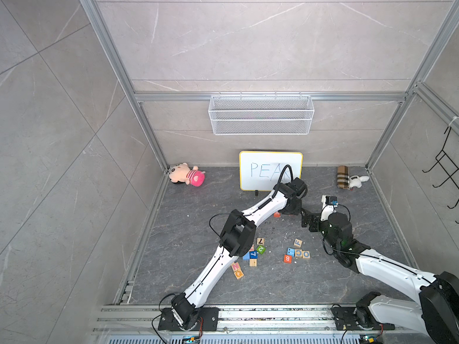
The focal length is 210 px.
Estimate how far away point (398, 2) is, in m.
0.707
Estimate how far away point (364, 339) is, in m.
0.735
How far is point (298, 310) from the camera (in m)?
0.785
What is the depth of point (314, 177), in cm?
118.9
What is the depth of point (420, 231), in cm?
92.5
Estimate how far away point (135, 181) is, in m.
0.975
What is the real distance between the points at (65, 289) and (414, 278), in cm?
93.6
